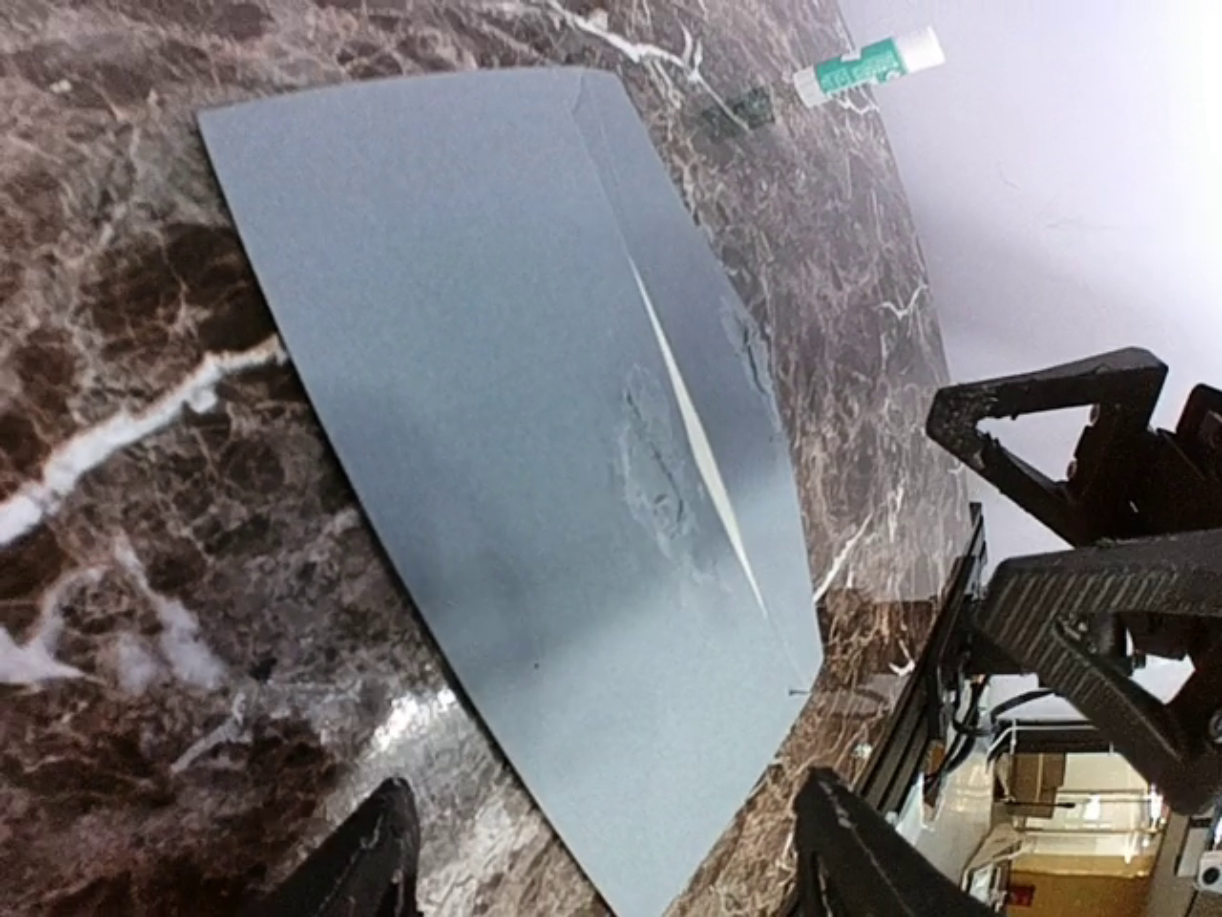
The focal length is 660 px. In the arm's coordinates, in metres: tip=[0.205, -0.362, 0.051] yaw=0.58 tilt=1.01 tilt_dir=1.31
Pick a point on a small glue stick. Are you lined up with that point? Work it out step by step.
Small glue stick: at (888, 58)
Spot straight below the gripper: (454, 762)
Error right in the image ≈ 0.214 m
Error up in the image ≈ 0.303 m
Image right, in the arm's axes = (cos(yaw), sin(yaw)) = (cos(0.58), sin(0.58)) = (0.836, 0.548)
Image up, in the arm's axes = (-sin(yaw), cos(yaw)) = (-0.548, 0.836)
Move = error right * image right + error up * image up = 0.214 * (0.836, 0.548) + 0.303 * (-0.548, 0.836) = (0.013, 0.371) m
Target = tip + move = (0.205, -0.362) + (0.013, 0.371) = (0.218, 0.009) m
Distance to move = sqrt(0.013^2 + 0.371^2) = 0.371 m
Lined up (within 0.02 m)? 0.371 >= 0.02, so no
